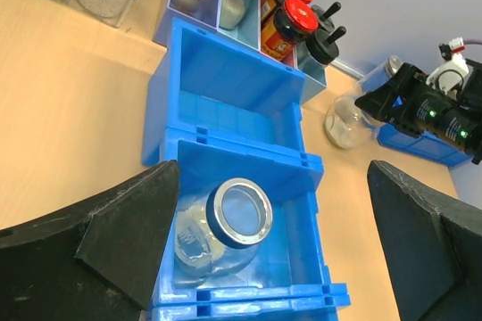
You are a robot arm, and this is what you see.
**Should the jaws be shifted right to match up with the blue bin @ (211,84)?**
No.

**how much left or right till im lined up with the jar @ (294,21)
No need to be exact.**
The sideways correction needed to align the end effector with the jar @ (294,21) is 17 mm to the right.

**How far in the gripper's pointing direction does the blue bin @ (211,84) lie beyond the fingertips? No need to be exact.**
The approach depth from the fingertips to the blue bin @ (211,84) is about 279 mm.

